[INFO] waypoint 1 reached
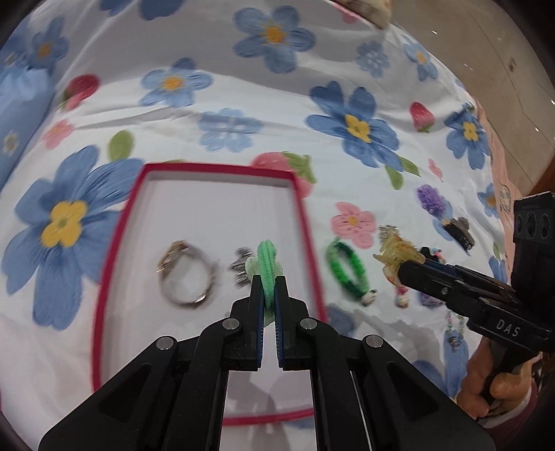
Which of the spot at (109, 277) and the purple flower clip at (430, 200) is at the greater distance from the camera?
The purple flower clip at (430, 200)

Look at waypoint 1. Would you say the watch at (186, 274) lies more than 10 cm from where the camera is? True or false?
True

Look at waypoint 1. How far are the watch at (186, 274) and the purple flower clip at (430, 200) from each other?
47.2 cm

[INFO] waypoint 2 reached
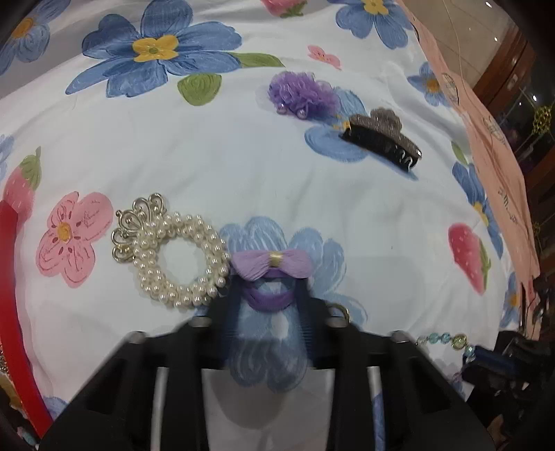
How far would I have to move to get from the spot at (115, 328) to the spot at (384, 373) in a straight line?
14.1 cm

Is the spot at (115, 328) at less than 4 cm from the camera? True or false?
False

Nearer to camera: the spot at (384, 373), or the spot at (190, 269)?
The spot at (384, 373)

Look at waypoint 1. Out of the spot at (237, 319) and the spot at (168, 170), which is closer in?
The spot at (237, 319)

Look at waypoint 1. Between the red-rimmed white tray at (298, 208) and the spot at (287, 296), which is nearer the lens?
The spot at (287, 296)

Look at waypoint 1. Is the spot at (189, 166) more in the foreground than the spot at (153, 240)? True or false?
False

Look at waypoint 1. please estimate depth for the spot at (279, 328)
7.9 cm

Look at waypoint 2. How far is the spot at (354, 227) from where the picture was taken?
15.4 cm

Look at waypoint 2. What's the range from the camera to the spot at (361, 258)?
14.4 cm

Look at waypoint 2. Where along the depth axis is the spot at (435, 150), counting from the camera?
27.4 cm

